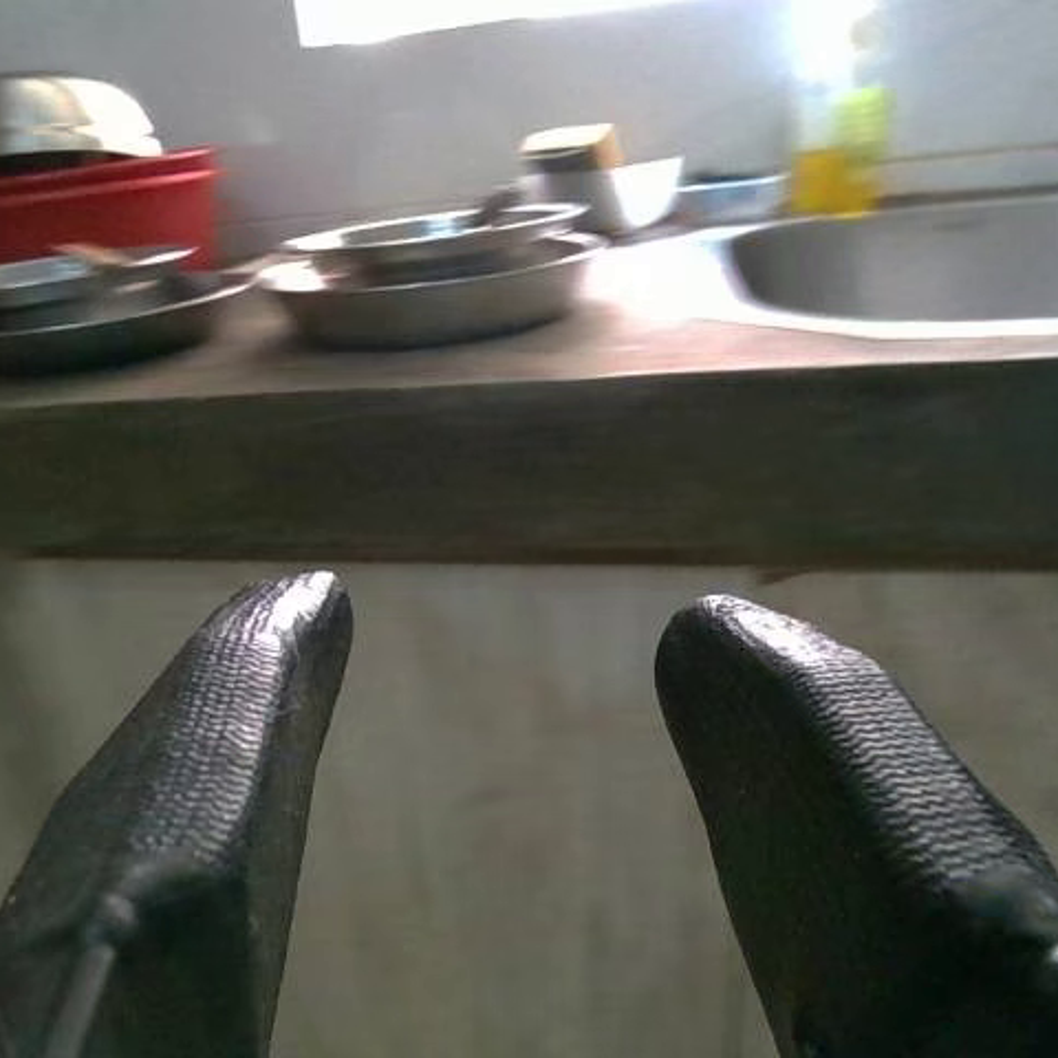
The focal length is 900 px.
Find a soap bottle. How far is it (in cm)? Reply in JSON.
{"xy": [843, 98], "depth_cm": 73.8}
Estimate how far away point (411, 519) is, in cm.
40.8
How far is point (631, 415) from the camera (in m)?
0.365
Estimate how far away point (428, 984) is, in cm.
57.6
